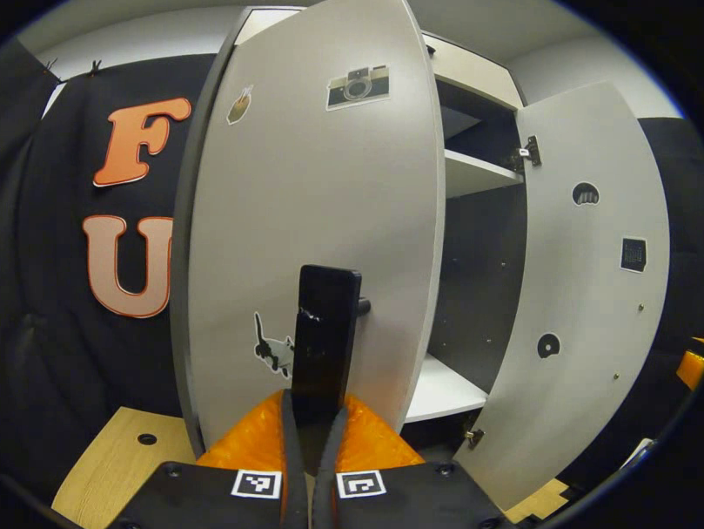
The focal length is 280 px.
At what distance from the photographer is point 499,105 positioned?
9.69 inches

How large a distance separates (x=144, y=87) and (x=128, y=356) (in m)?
0.627

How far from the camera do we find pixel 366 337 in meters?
0.129

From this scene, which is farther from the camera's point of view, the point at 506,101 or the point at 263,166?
the point at 506,101

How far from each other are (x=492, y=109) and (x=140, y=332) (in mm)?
686

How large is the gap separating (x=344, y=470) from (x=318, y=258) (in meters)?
0.109

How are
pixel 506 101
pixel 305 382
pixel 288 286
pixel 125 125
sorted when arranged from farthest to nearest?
pixel 125 125 > pixel 506 101 > pixel 288 286 > pixel 305 382

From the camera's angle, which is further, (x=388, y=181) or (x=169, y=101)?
(x=169, y=101)

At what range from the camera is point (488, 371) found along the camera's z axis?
284 millimetres

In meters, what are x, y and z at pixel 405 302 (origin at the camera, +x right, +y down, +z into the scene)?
(0.024, 0.019, 0.124)

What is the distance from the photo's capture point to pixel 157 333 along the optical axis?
41.1 centimetres

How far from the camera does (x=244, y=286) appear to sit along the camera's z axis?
15.3cm

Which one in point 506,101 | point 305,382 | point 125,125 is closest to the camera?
point 305,382

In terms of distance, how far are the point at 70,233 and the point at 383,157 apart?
1.843ft

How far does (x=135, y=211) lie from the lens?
0.364 metres

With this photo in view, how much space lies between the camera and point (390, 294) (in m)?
0.127

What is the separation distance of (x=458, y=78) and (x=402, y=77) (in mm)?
170

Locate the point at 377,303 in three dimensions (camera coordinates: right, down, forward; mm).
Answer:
(12, 21, 129)

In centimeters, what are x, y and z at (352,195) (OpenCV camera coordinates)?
(0.1, -3.9, 13.6)

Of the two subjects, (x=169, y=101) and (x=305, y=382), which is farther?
(x=169, y=101)

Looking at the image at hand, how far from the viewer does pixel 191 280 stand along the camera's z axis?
169 millimetres

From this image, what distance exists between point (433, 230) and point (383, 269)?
0.031m

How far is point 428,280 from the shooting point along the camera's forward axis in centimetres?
12.0
